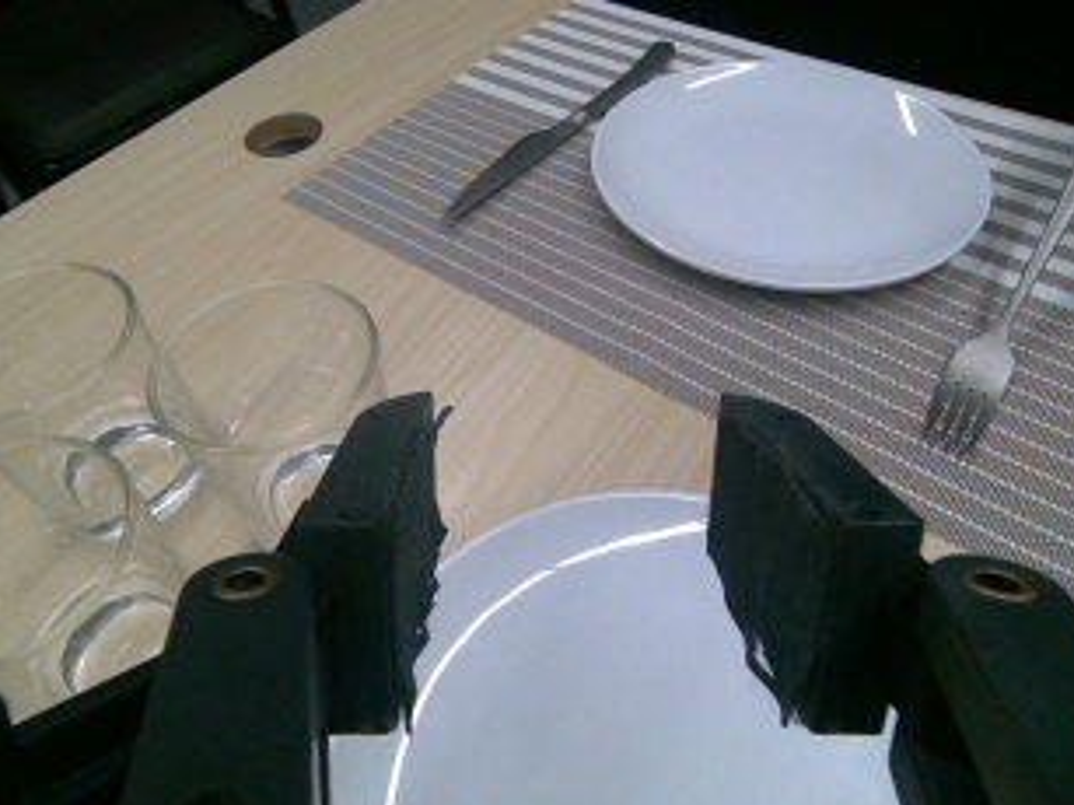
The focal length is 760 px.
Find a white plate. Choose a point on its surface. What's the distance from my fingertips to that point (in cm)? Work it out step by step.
Where the fingertips would meet: pixel (582, 463), depth ~ 11.2 cm
White plate: pixel (778, 166), depth ~ 41.7 cm
Forward = object depth - fingertip depth = 41.7 - 11.2 = 30.5 cm
Right of the fingertips ~ 13.8 cm
Down from the fingertips ~ -14.6 cm
Straight-line distance = sqrt(forward**2 + right**2 + down**2) = sqrt(30.5**2 + 13.8**2 + (-14.6)**2) = 36.5 cm
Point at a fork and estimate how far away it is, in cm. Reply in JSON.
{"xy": [974, 376], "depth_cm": 32.6}
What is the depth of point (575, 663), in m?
0.255
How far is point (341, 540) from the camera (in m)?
0.075
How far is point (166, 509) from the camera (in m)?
0.307
